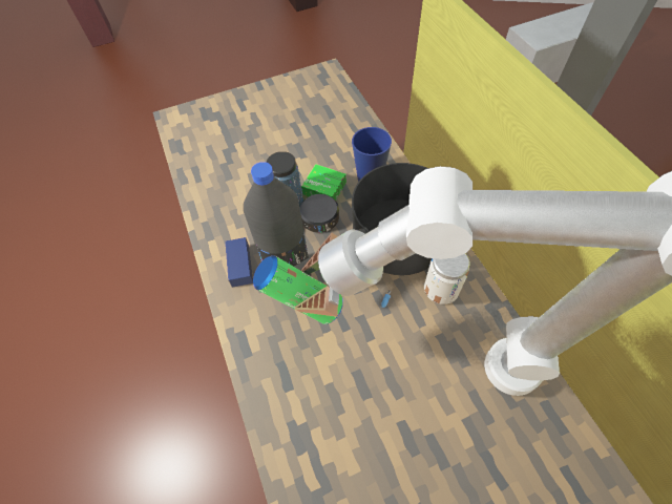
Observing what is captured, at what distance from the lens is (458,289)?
2.578 ft

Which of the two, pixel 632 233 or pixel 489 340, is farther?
pixel 489 340

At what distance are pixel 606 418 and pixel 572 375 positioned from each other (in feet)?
0.415

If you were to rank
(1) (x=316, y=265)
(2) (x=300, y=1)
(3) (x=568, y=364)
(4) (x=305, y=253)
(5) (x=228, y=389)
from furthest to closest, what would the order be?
(2) (x=300, y=1) → (5) (x=228, y=389) → (3) (x=568, y=364) → (4) (x=305, y=253) → (1) (x=316, y=265)

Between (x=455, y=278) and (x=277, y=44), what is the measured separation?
2.150 metres

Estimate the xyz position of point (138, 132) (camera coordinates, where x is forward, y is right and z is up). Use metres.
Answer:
(2.101, -0.958, 0.577)

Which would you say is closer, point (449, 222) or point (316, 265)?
point (449, 222)

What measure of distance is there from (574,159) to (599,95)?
3.373 feet

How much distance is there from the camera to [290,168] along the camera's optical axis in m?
0.856

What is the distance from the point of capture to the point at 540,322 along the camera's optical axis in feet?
1.974

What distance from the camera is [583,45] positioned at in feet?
5.446

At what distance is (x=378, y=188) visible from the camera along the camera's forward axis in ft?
3.030

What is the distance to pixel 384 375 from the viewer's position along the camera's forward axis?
76.7 centimetres

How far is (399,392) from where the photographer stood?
29.53 inches

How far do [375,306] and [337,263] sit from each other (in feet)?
1.053

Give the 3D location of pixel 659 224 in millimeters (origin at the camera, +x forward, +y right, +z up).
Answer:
(376, 280, 24)

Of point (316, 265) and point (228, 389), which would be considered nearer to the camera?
point (316, 265)

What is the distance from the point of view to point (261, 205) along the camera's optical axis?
2.112 ft

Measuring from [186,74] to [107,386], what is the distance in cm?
166.1

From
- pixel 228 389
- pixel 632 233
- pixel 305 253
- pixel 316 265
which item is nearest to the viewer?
pixel 632 233

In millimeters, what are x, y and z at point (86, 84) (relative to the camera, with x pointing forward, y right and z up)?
(2317, -1331, 894)

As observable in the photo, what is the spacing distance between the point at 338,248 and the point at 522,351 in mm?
331

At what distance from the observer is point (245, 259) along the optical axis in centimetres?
86.8
